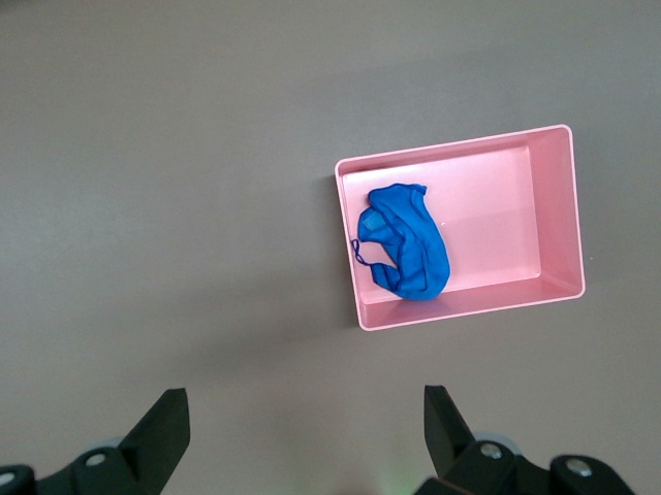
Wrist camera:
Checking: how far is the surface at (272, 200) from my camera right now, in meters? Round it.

The camera is 0.64 m from the surface at (272, 200).

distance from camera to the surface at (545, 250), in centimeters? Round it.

The depth is 63 cm.

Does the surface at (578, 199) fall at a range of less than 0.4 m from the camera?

nope

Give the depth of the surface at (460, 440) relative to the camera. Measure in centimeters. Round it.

It's about 11 cm away.

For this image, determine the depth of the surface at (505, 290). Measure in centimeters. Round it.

62 cm.

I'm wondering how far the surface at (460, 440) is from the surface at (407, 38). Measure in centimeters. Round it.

My estimate is 63 cm.

